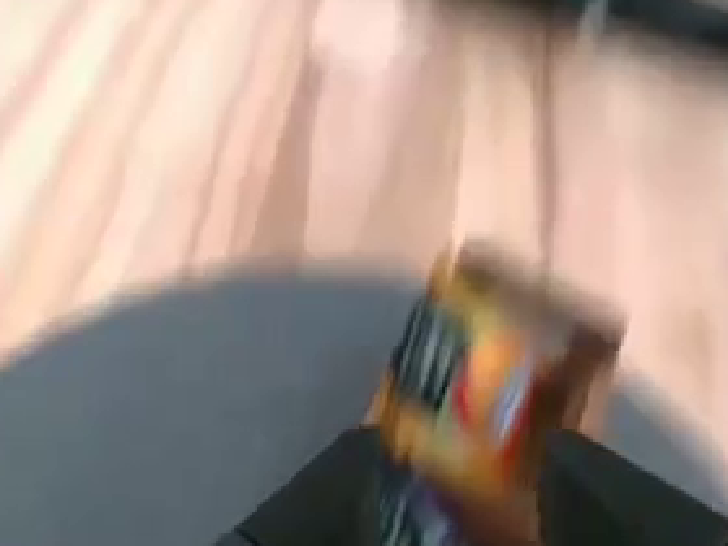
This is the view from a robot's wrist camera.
* **depth to the spot at pixel x=669, y=279:** 43.5 centimetres
* **the spot at pixel x=224, y=274 distance from the spot at pixel x=211, y=453:** 8.3 centimetres
* **the spot at pixel x=211, y=453 camera distance:** 30.8 centimetres
* **dist the spot at pixel x=235, y=484 to the spot at pixel x=362, y=131:** 20.9 centimetres
